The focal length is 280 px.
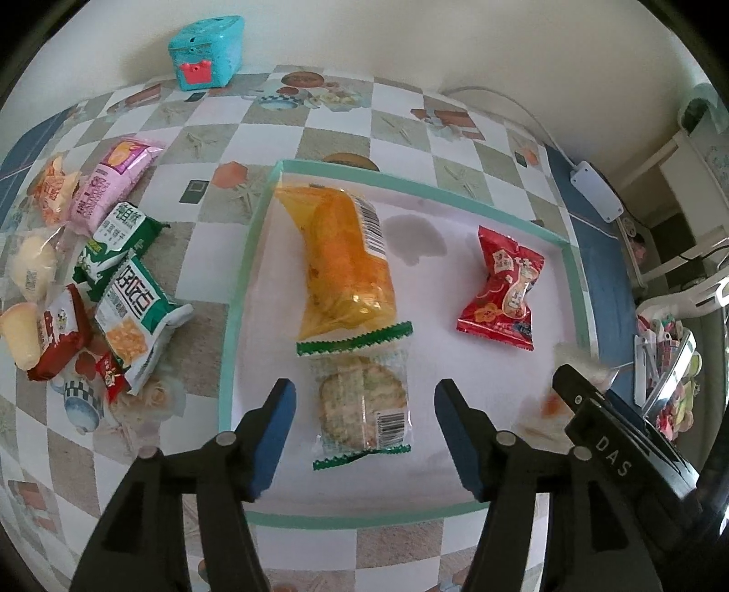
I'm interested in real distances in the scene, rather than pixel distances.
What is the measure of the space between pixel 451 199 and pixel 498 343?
122 millimetres

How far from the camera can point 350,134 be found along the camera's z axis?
0.768ft

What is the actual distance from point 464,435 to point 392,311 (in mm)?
91

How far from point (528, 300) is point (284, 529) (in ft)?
0.883

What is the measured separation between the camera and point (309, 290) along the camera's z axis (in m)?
0.169

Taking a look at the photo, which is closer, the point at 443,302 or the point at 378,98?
the point at 443,302

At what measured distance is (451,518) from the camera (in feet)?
0.529

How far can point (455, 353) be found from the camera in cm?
19.3

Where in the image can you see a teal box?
(207, 50)

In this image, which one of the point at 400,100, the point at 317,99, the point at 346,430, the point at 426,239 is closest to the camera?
the point at 346,430

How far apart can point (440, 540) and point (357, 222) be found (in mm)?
229

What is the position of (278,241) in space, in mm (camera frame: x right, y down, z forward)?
(-59, -50, 183)

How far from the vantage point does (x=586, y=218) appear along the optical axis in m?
0.318

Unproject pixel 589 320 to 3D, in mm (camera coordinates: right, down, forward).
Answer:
(267, 8, 252)

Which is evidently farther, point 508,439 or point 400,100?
point 400,100

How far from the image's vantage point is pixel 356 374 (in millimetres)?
152

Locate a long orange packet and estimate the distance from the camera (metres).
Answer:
(341,260), 0.146 metres

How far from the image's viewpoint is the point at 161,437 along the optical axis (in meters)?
0.133

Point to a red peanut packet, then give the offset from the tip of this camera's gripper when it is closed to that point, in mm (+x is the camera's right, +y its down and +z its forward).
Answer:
[501,291], offset (95, -50, 46)

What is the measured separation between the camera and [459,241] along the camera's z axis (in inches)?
8.79
